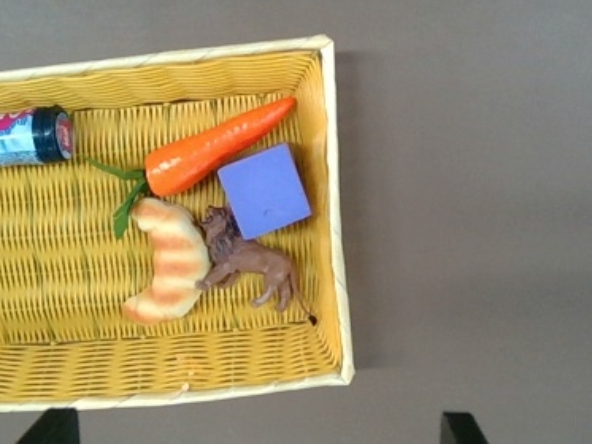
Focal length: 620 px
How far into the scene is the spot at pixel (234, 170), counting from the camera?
49.4 centimeters
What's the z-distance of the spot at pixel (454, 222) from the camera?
56.4 centimeters
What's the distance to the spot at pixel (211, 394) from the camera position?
53.3 centimeters
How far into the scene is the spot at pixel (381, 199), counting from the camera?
56.1 centimeters
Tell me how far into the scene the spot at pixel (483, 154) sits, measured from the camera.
55.0 centimeters
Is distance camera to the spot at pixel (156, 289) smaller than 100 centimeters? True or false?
true
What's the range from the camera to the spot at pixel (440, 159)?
55.1 centimeters
